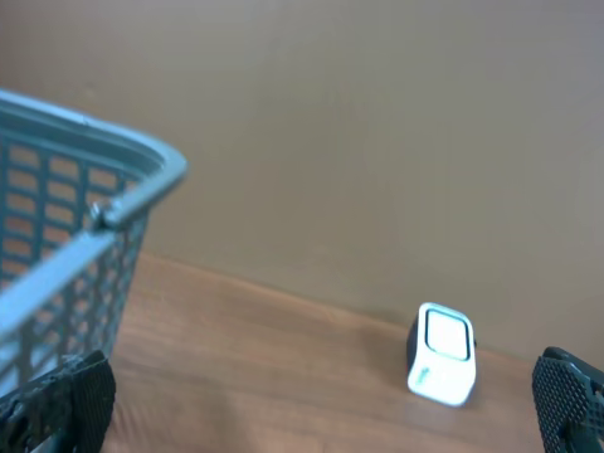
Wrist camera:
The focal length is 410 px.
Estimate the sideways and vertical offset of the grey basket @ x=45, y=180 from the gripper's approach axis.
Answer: left: 25.0 centimetres, then down: 4.9 centimetres
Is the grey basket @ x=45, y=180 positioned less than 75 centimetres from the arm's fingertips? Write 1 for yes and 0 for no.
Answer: 1
